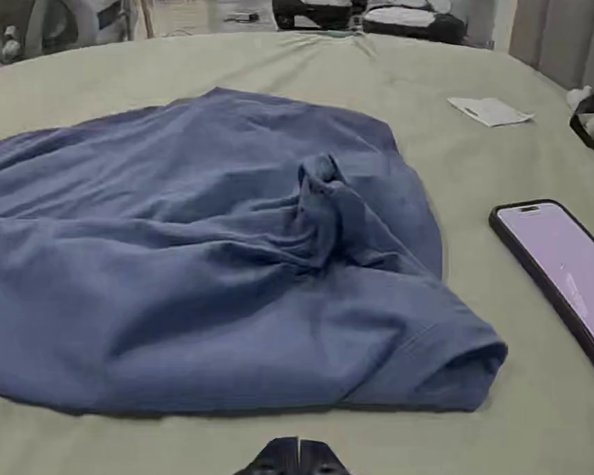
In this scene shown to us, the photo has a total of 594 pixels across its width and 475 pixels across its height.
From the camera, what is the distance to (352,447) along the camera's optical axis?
0.152 m

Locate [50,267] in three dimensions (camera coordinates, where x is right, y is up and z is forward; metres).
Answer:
(-0.150, -0.016, 0.210)

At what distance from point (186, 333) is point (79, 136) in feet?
0.988

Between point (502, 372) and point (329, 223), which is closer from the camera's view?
point (502, 372)

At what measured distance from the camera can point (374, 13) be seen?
2.512 m

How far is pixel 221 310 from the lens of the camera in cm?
19.3

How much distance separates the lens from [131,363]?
6.68 inches

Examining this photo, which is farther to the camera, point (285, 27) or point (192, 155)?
point (285, 27)

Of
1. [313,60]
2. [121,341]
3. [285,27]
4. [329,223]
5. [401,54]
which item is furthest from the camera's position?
[285,27]

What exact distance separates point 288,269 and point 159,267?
6.9cm

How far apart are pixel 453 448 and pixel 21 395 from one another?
0.214 m

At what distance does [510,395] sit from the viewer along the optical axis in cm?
16.8

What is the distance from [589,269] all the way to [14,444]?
36.2 centimetres

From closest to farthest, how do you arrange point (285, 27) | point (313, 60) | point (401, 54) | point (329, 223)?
point (329, 223)
point (313, 60)
point (401, 54)
point (285, 27)

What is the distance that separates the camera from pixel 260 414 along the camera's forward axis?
16.5 centimetres

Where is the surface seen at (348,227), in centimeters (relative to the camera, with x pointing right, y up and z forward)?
(2.9, 0.6, 22.2)

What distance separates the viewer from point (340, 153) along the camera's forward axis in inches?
12.51

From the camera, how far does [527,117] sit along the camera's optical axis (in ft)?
1.492

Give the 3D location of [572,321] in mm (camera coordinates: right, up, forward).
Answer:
(167, -48, 197)

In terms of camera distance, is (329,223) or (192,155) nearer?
(329,223)

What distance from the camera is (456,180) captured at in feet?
1.054

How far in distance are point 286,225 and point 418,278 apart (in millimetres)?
86

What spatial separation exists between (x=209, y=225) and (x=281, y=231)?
0.156 ft
